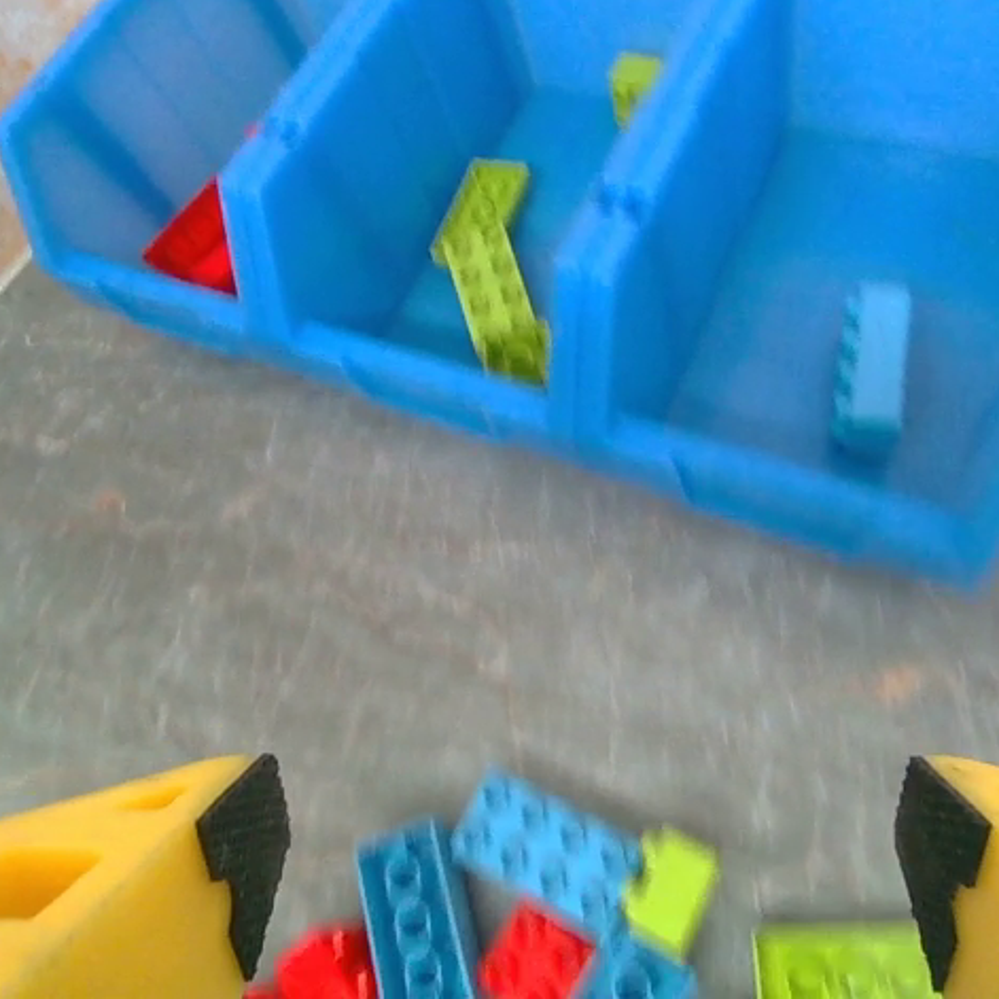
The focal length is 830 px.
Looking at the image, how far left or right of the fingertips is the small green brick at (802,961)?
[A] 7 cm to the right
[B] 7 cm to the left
A
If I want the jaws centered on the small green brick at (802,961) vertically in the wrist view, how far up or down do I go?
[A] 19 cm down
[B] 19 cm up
A
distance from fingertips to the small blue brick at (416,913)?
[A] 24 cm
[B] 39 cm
A
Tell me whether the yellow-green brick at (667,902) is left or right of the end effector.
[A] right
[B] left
A
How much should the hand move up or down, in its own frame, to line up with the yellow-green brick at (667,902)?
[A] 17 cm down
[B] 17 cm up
A
